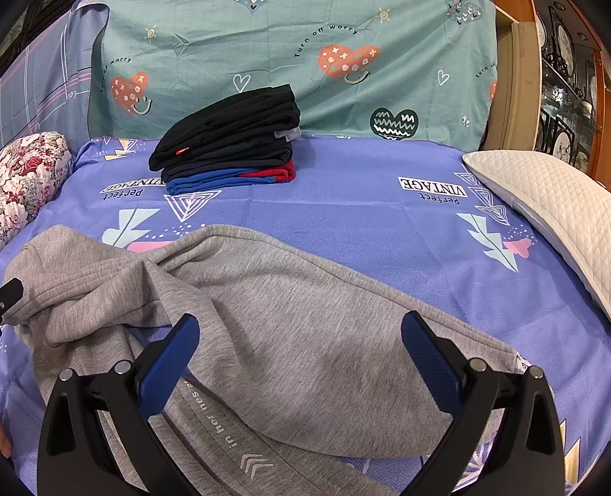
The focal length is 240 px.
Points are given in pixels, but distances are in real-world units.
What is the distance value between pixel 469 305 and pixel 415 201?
0.22 meters

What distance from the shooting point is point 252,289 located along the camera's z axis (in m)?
0.21

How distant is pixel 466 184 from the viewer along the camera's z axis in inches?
18.09

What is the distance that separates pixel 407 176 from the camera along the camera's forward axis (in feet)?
1.45

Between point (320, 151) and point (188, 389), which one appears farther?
point (320, 151)

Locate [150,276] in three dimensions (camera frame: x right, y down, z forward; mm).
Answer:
(-112, 21, 151)

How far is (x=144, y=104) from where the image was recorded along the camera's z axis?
0.46 meters

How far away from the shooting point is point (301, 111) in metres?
0.53

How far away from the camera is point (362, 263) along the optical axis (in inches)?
10.66

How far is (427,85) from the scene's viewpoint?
50.3 cm

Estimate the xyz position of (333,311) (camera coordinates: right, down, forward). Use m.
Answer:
(0.024, 0.054, 0.202)

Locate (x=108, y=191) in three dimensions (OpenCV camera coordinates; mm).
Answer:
(-394, -113, 361)

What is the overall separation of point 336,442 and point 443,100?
780 millimetres

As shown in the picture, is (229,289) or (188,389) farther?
(229,289)

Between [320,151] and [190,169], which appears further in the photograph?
[320,151]

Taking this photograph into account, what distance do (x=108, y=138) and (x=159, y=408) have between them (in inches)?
29.40

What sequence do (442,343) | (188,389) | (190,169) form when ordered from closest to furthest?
(442,343)
(188,389)
(190,169)

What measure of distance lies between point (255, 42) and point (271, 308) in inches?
22.68

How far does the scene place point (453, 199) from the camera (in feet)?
1.37

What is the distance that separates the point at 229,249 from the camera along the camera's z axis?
229 mm

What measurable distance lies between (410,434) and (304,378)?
0.09 meters

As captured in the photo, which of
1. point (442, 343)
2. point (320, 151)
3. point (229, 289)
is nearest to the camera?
point (442, 343)

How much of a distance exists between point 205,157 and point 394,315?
33.5 cm
